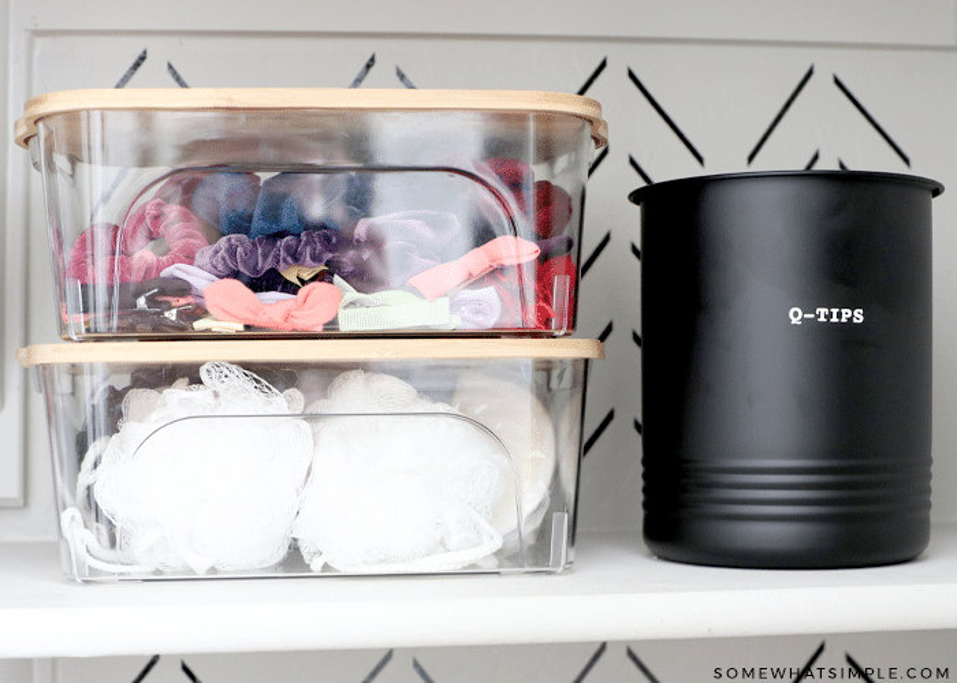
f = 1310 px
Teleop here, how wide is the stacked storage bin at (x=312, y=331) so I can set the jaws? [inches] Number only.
10.1
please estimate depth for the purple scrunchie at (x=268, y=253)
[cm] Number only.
57.4
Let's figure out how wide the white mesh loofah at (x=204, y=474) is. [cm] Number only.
11.0
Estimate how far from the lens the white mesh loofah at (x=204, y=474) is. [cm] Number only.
57.0
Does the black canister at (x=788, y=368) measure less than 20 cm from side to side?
yes
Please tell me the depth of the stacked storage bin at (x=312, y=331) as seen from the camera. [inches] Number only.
22.8
